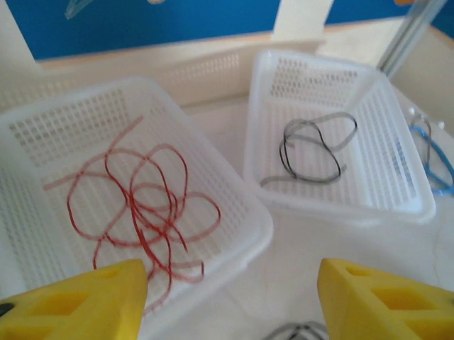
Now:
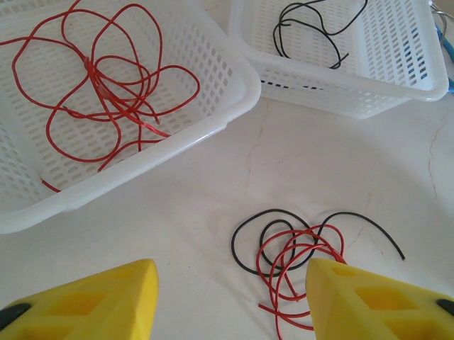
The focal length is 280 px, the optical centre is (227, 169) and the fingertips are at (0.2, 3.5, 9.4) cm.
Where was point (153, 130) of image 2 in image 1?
[183, 256]
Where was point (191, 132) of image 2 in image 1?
[218, 275]
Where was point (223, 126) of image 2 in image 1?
[244, 266]
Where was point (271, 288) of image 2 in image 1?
out of view
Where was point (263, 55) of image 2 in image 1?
[273, 194]
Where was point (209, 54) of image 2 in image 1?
[228, 192]
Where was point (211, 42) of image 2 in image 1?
[229, 183]
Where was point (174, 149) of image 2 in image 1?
[206, 290]
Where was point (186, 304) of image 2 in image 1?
out of view
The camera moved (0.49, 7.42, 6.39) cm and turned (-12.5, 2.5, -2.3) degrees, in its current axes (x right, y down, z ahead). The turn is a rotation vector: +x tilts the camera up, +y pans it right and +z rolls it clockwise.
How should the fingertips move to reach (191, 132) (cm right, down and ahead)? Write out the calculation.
In image 1: (218, 275)
Lens distortion: small
Corrected for the turn = (218, 275) rotated by (12.5, -2.5, 2.3) degrees = (204, 209)
Shift in y = 209 - 132 = 77 px
Pixels from centre = 209 - 169 = 40 px
Depth = (focal length * move down - pixels from centre * move ahead) / shift = (280 * 7.42 - 40 * 6.39) / 77 = (2077.6 - 255.6) / 77 = 1822 / 77 = 23.7 cm
Right of the camera = (x - centre x) * depth / focal length = (191 - 227) * 23.7 / 280 = -3.0 cm
Down from the camera = (y - centre y) * depth / focal length = (132 - 169) * 23.7 / 280 = -3.1 cm
Offset = (right, down, depth) - fingertips = (-3.0, -3.1, 23.7) - (0.2, 3.5, 9.4) = (-3.2, -6.6, 14.3) cm
Between the fingers? no
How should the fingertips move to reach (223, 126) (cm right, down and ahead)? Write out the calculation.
In image 1: (244, 266)
Lens distortion: small
Corrected for the turn = (244, 266) rotated by (12.5, -2.5, 2.3) degrees = (229, 202)
Shift in y = 202 - 126 = 76 px
Pixels from centre = 202 - 169 = 33 px
Depth = (focal length * move down - pixels from centre * move ahead) / shift = (280 * 7.42 - 33 * 6.39) / 76 = (2077.6 - 210.87) / 76 = 1866.73 / 76 = 24.6 cm
Right of the camera = (x - centre x) * depth / focal length = (223 - 227) * 24.6 / 280 = -0.4 cm
Down from the camera = (y - centre y) * depth / focal length = (126 - 169) * 24.6 / 280 = -3.8 cm
Offset = (right, down, depth) - fingertips = (-0.4, -3.8, 24.6) - (0.2, 3.5, 9.4) = (-0.6, -7.3, 15.2) cm
Between the fingers? no
